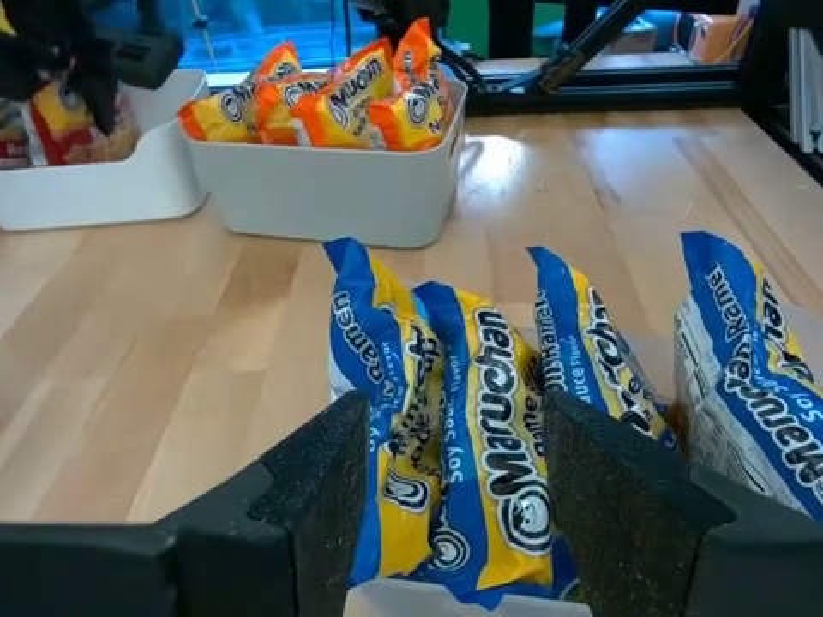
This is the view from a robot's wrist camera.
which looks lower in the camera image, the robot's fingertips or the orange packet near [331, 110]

In the camera image, the robot's fingertips appear lower than the orange packet near [331, 110].

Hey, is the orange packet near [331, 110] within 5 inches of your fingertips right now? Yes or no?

no

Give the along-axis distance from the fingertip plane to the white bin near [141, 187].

34 centimeters.

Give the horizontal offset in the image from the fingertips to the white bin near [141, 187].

22 centimeters left or so.

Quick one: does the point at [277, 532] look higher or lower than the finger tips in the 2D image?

The point at [277, 532] is lower in the 2D image.

